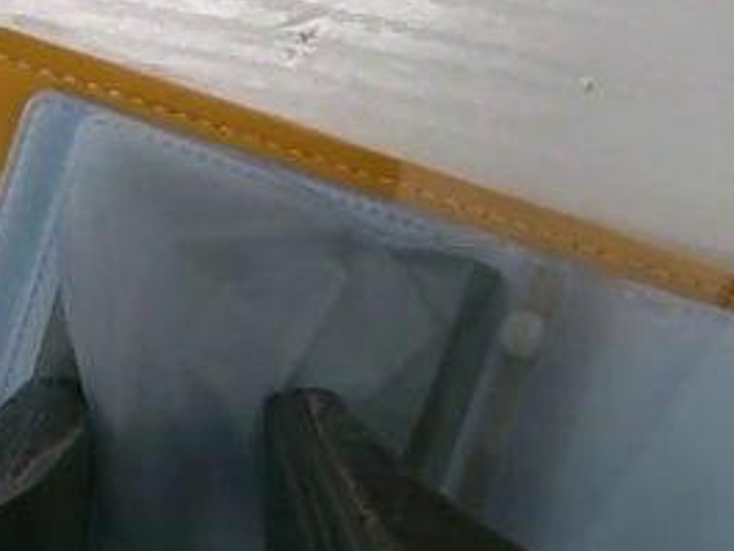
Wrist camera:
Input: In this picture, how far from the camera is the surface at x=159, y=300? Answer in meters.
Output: About 0.15 meters
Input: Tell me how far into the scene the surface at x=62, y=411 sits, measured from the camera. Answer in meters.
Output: About 0.13 meters
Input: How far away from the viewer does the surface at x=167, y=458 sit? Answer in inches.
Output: About 6 inches
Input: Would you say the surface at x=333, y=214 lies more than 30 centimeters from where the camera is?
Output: Nope
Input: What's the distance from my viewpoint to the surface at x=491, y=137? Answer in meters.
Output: About 0.16 meters
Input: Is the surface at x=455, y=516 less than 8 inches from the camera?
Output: Yep
